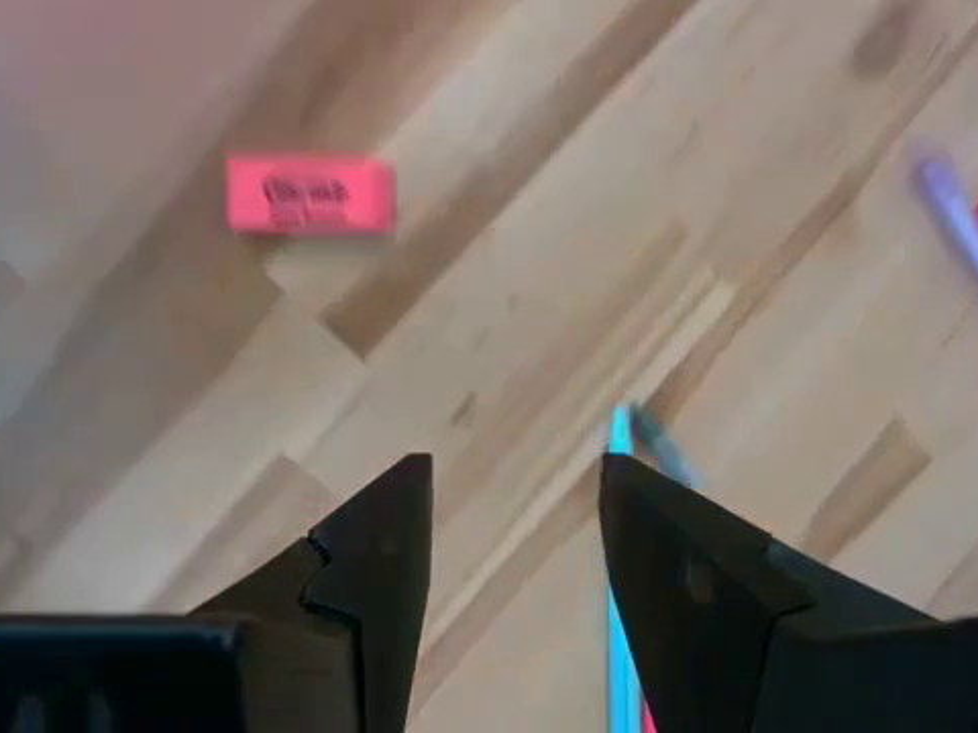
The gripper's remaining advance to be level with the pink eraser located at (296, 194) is 0.11 m.
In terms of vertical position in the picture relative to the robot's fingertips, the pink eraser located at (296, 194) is further up.
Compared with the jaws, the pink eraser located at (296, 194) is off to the left.
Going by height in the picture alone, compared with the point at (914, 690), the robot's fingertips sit higher.
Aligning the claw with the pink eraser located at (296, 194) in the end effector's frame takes 0.06 m to the left and 0.04 m up.
